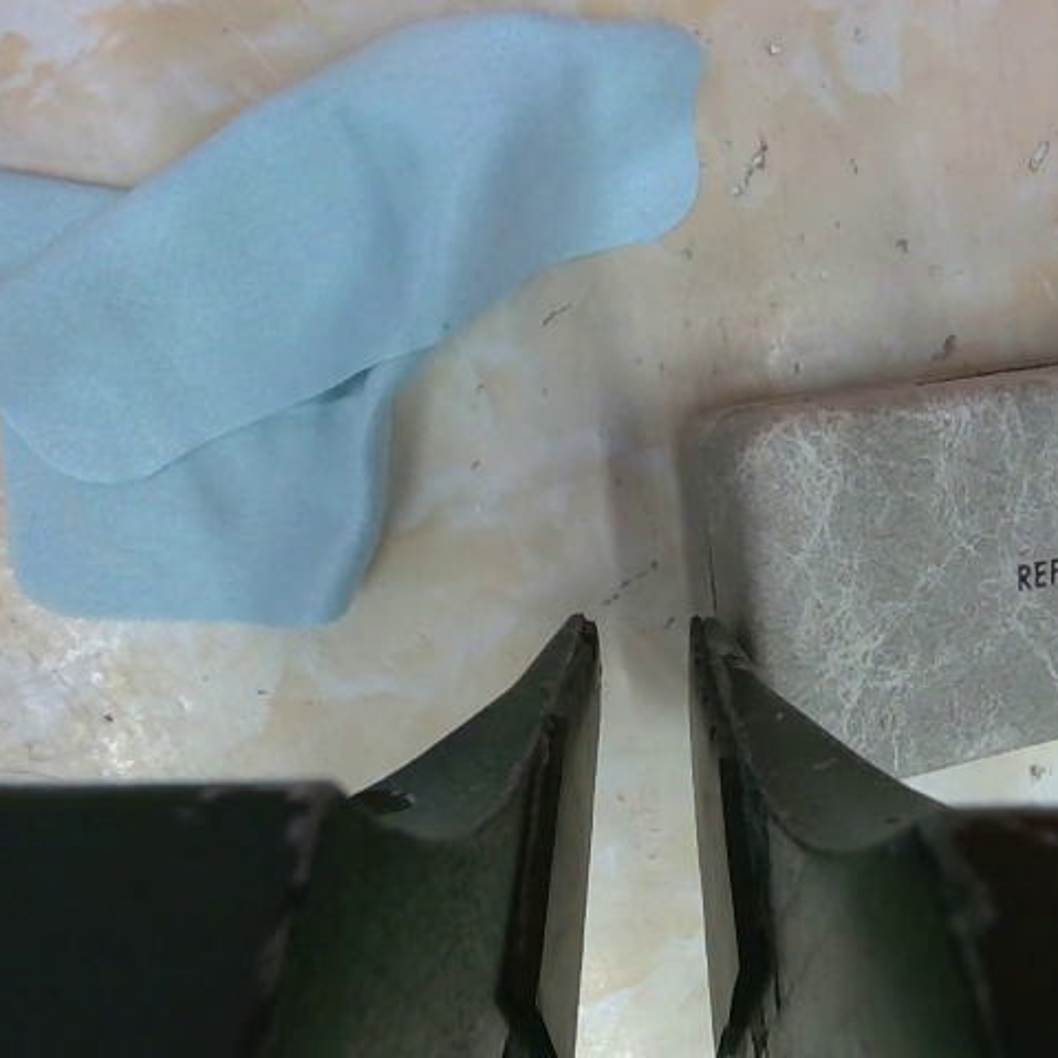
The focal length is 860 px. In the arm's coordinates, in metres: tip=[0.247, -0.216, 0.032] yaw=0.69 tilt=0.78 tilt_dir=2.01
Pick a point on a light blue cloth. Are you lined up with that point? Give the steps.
Light blue cloth: at (190, 347)
Spot straight below the gripper: (621, 615)
Gap right in the image ~ -0.072 m
Gap up in the image ~ 0.051 m
Image right, in the arm's axes = (cos(yaw), sin(yaw)) = (cos(0.69), sin(0.69)) = (0.771, 0.637)
Image up, in the arm's axes = (-sin(yaw), cos(yaw)) = (-0.637, 0.771)
Move = gap right * image right + gap up * image up = -0.072 * (0.771, 0.637) + 0.051 * (-0.637, 0.771) = (-0.088, -0.007) m
Target = tip + move = (0.247, -0.216) + (-0.088, -0.007) = (0.159, -0.223) m
Length of the move = sqrt((-0.088)**2 + (-0.007)**2) = 0.088 m
Lined up (within 0.02 m)? 0.088 >= 0.02, so no
